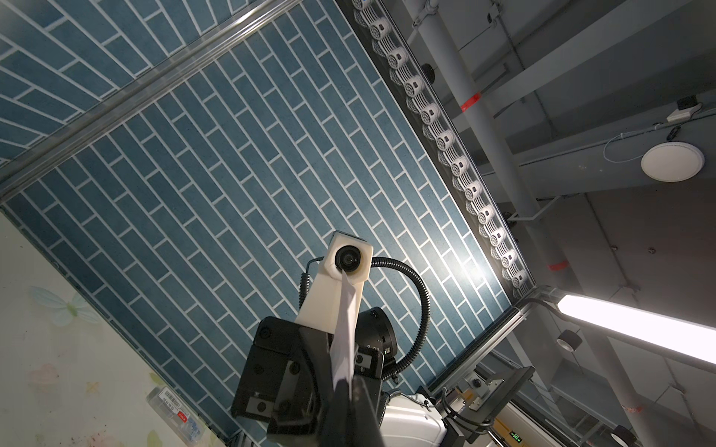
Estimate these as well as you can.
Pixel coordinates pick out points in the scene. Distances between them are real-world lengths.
**How distant is pixel column 428, row 228 from pixel column 413, row 224? Tell me briefly.**
~4.9 cm

**Along the viewing direction, how far away is pixel column 413, row 224? Tell me briefly.**
Approximately 70.0 cm.

**Which one is more distant from the lens: pixel column 561, row 151 or pixel column 449, row 201? Answer in a sentence.**
Pixel column 561, row 151 is the farther one.

**From the camera, how far is pixel column 501, row 273? Tell me briefly.**
About 76.0 cm from the camera.

**what depth is pixel column 403, row 60 at
Answer in a sentence.**
I'd say 65.7 cm.

**Could you tell me how far apart pixel column 449, row 201 and pixel column 403, row 60 really are? Tell me briefly.**
37.3 cm

